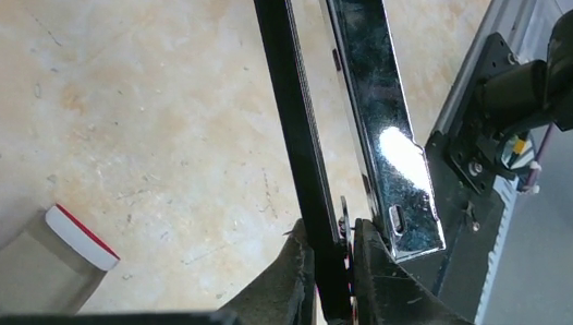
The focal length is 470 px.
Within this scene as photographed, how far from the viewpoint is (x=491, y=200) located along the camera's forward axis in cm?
43.5

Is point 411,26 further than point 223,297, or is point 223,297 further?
point 411,26

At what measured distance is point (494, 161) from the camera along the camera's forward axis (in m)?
0.431

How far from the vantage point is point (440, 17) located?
1.501 ft

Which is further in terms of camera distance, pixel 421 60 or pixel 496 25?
pixel 496 25

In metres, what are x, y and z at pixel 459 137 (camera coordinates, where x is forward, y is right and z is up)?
(0.415, 0.157, 0.022)

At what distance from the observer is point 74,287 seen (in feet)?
0.720

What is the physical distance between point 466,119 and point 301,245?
358 mm

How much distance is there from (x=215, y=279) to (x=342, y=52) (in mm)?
177

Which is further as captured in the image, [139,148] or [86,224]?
[139,148]

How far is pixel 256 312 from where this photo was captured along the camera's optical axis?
0.079 m

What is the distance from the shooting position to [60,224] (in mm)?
214

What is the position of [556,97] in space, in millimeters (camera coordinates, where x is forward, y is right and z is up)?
(373, 227, 55)

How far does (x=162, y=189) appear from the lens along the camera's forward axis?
0.839 feet

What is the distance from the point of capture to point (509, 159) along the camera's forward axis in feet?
1.496

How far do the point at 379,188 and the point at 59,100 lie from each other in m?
0.175

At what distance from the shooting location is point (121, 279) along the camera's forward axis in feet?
0.769

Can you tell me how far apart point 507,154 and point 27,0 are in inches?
16.29

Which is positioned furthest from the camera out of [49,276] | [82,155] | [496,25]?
[496,25]

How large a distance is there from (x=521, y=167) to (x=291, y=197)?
29.7 centimetres

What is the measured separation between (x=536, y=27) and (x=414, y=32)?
0.274 meters

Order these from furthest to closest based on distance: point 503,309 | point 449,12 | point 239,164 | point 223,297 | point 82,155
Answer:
1. point 449,12
2. point 503,309
3. point 239,164
4. point 223,297
5. point 82,155

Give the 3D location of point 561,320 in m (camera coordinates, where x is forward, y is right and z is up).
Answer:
(0.482, 0.302, -0.173)
